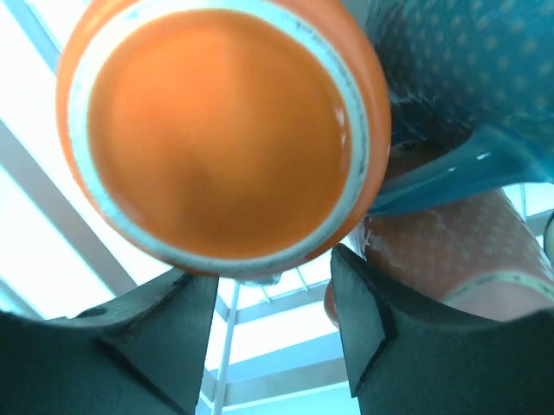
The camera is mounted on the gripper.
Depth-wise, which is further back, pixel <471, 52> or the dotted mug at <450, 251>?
Farther: the dotted mug at <450, 251>
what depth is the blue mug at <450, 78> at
0.083 m, roughly.
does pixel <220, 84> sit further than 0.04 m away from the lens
Yes
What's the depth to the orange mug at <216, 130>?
The orange mug at <216, 130> sits about 0.078 m away.
